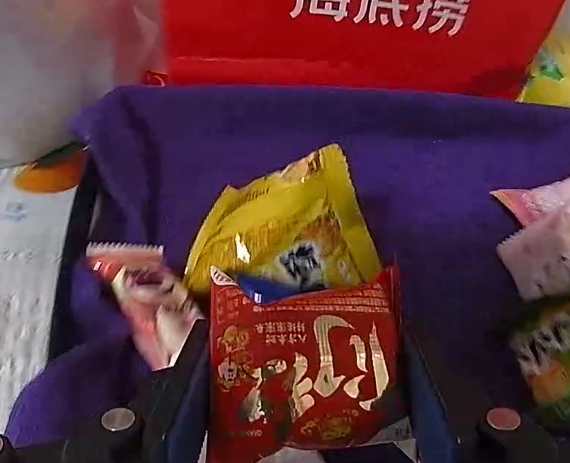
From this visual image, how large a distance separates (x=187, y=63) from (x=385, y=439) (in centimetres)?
20.8

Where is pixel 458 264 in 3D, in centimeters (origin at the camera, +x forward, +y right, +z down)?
(22.0, 8.8, 1.7)

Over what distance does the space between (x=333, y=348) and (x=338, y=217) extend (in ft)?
0.255

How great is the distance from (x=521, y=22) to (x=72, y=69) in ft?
0.820

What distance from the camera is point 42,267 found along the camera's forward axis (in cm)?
19.8

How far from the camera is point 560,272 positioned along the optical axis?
17.8 centimetres

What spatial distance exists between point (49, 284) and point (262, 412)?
0.147 m

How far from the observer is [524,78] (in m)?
0.254

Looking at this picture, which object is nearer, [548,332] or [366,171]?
[548,332]

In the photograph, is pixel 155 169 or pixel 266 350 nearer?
pixel 266 350

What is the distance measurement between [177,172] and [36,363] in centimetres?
12.2

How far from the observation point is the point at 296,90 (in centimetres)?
23.8

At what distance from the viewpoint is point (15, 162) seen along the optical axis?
231 millimetres

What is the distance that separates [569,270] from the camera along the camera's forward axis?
172 millimetres

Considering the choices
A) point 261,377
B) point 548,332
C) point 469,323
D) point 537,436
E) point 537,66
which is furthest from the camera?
point 537,66

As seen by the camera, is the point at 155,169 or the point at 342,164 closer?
the point at 342,164

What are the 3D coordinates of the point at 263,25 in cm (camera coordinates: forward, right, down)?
(21.7, -1.2, -10.5)

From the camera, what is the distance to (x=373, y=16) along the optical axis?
0.214 metres

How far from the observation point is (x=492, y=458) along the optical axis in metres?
0.068

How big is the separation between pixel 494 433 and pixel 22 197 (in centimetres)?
24.4

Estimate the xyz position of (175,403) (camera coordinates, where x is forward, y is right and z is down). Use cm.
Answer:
(8.2, -2.1, 3.3)

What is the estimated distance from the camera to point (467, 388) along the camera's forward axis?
8.2cm

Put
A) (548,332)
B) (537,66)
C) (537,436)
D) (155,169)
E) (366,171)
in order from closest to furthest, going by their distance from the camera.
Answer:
(537,436), (548,332), (155,169), (366,171), (537,66)
